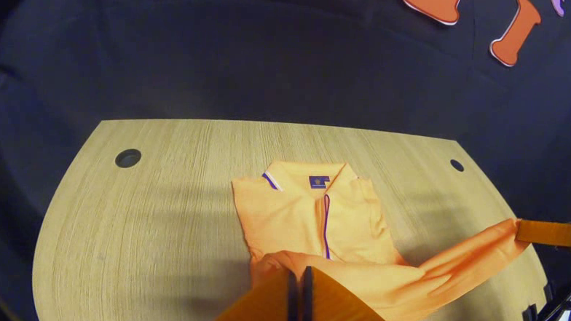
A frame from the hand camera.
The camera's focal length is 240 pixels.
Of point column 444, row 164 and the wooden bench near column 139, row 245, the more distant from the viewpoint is point column 444, row 164.
